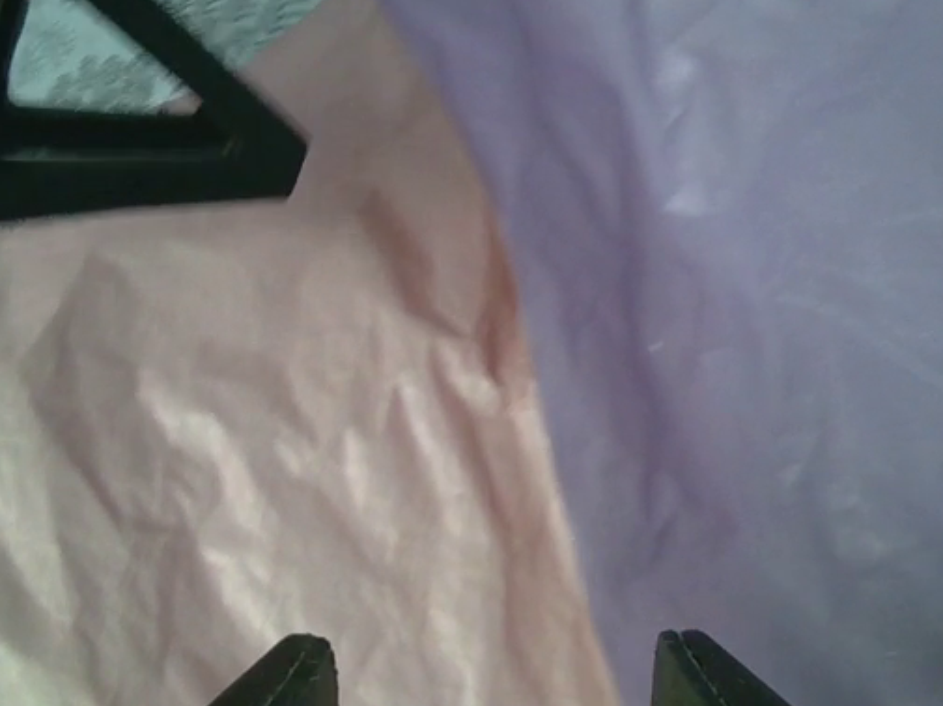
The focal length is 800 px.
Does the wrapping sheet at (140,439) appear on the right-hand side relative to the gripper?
No
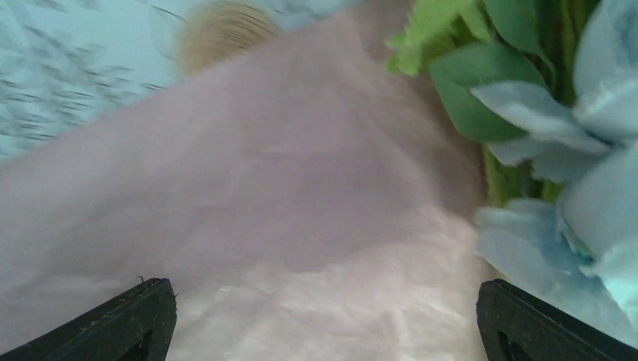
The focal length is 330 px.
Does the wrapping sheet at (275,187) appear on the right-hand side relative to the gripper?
No
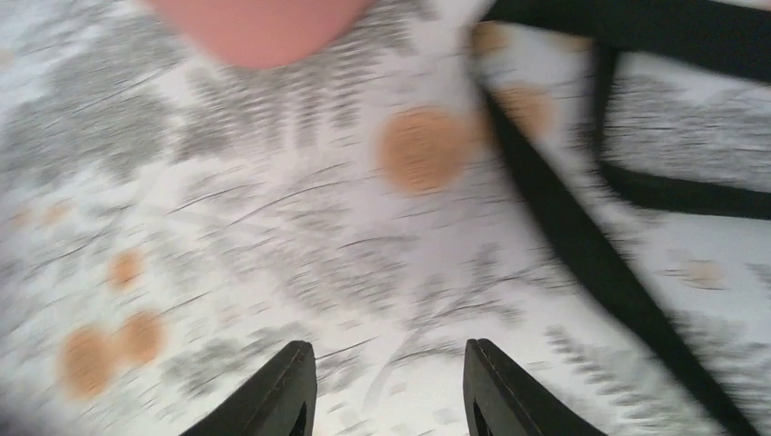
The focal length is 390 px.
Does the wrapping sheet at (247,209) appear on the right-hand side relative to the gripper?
No
